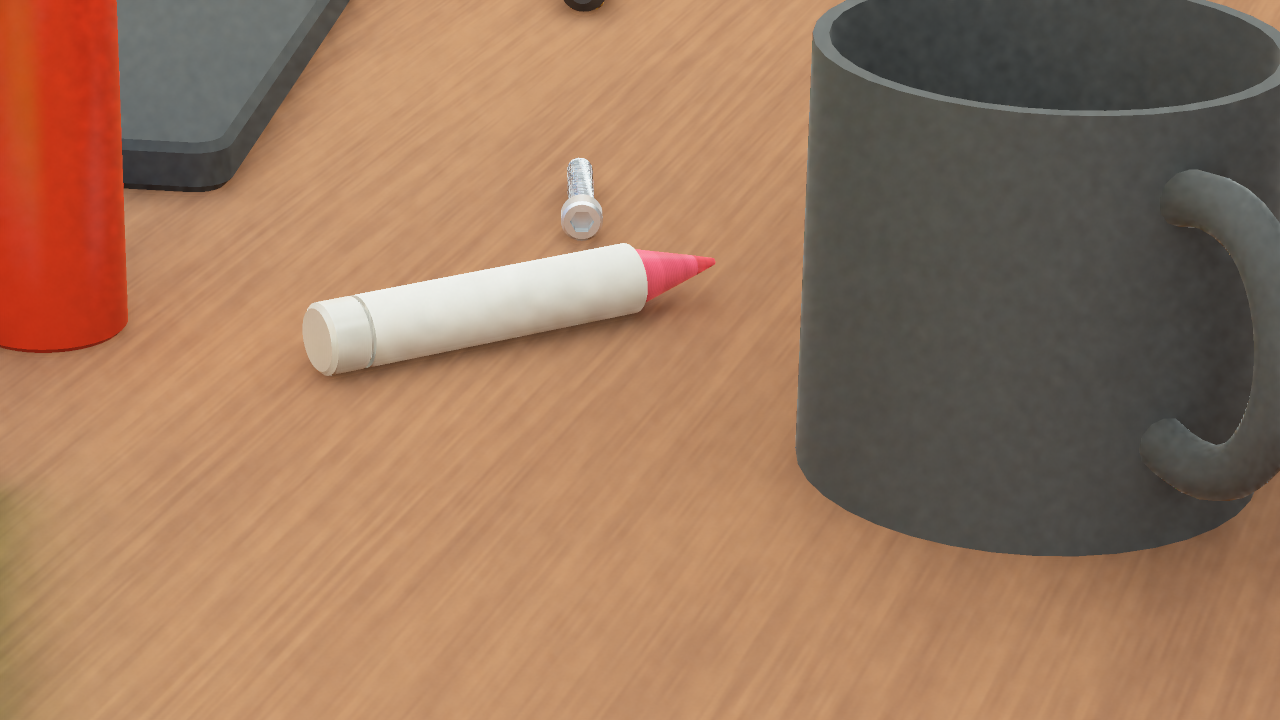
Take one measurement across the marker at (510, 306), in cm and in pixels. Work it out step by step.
Real size ~ 1.5 cm
Edges: (502, 266), (516, 336)
Size in the image = sqrt((516 - 502)**2 + (336 - 266)**2) = 71 px
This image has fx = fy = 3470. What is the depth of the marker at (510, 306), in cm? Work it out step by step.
Distance = focal length * real size / size in the image = 3470 * 1.5 / 71 = 73.3 cm
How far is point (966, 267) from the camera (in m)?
0.605
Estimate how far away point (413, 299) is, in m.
0.695
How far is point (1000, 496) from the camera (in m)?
0.618
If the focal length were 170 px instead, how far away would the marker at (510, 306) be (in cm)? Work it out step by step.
Distance = focal length * real size / size in the image = 170 * 1.5 / 71 = 3.6 cm
